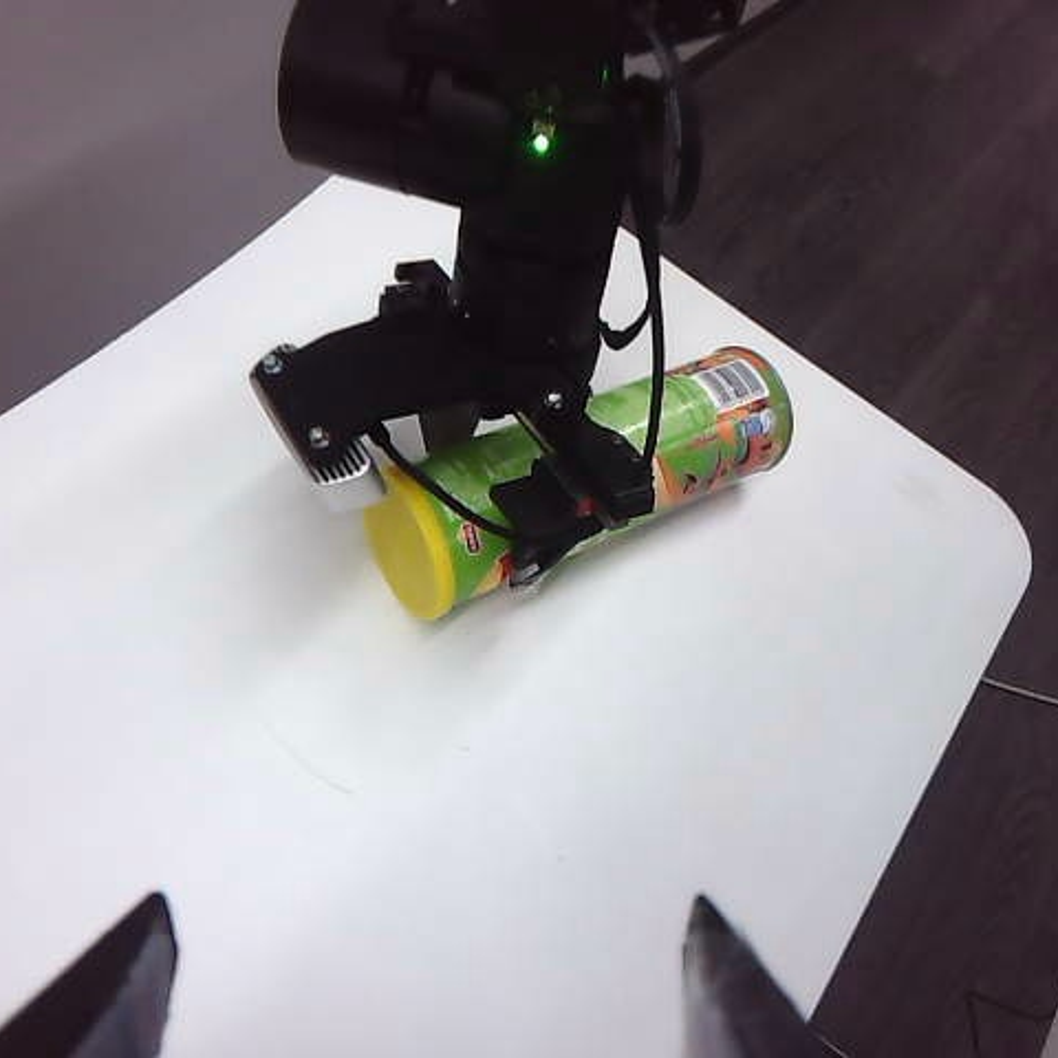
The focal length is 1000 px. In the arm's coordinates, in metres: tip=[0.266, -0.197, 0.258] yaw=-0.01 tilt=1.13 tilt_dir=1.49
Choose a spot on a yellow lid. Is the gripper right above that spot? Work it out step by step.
Yellow lid: at (404, 527)
Spot straight below the gripper: below the picture
Offset right in the picture ≈ -0.006 m
Offset up in the picture ≈ 0.215 m
Picture right, in the arm's axes = (cos(yaw), sin(yaw)) = (cos(-0.01), sin(-0.01)) = (1.000, -0.010)
Picture up, in the arm's axes = (-sin(yaw), cos(yaw)) = (0.010, 1.000)
Move = offset right · picture right + offset up · picture up = -0.006 · (1.000, -0.010) + 0.215 · (0.010, 1.000) = (-0.004, 0.215) m
Goal = tip + move = (0.266, -0.197) + (-0.004, 0.215) = (0.262, 0.018) m
Length of the move = √((-0.004)² + 0.215²) = 0.215 m
Lined up (within 0.02 m)? 0.215 ≥ 0.02, so no
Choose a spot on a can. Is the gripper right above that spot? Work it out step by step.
Can: at (728, 417)
Spot straight below the gripper: below the picture
Offset right in the picture ≈ 0.140 m
Offset up in the picture ≈ 0.296 m
Picture right, in the arm's axes = (cos(yaw), sin(yaw)) = (cos(-0.01), sin(-0.01)) = (1.000, -0.010)
Picture up, in the arm's axes = (-sin(yaw), cos(yaw)) = (0.010, 1.000)
Move = offset right · picture right + offset up · picture up = 0.140 · (1.000, -0.010) + 0.296 · (0.010, 1.000) = (0.143, 0.295) m
Goal = tip + move = (0.266, -0.197) + (0.143, 0.295) = (0.409, 0.098) m
Length of the move = √(0.143² + 0.295²) = 0.328 m
Lined up (within 0.02 m)? 0.328 ≥ 0.02, so no
